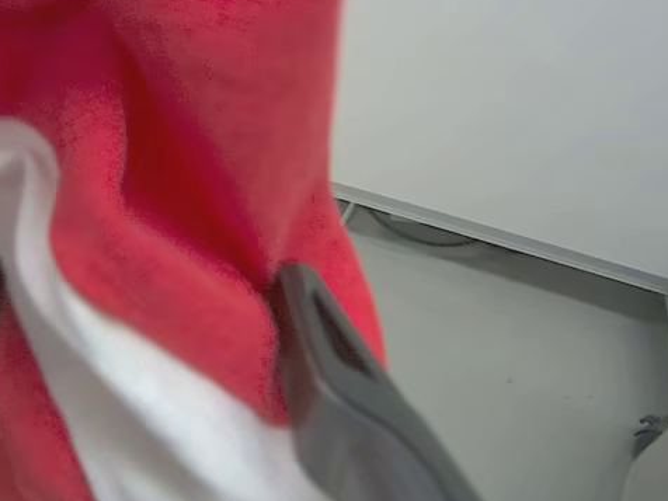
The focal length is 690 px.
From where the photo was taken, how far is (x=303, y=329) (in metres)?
0.093

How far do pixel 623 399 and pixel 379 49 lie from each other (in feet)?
1.371

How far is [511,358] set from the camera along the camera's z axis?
0.768 meters

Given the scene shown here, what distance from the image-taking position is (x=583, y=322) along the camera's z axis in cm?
82.6

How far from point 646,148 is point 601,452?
0.916 ft

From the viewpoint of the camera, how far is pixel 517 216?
76.2cm

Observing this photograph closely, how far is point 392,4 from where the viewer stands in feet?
2.073

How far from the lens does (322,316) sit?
3.82 inches

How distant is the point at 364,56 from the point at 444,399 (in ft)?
1.102

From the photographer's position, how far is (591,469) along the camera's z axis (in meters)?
0.700

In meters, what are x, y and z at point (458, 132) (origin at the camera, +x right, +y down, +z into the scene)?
(0.112, -0.113, 0.706)

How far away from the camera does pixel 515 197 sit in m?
0.746

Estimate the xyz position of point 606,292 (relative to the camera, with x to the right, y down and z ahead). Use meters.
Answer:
(0.291, 0.046, 0.862)

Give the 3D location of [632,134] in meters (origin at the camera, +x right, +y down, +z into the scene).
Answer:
(0.249, -0.101, 0.675)

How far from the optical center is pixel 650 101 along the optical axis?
652 millimetres
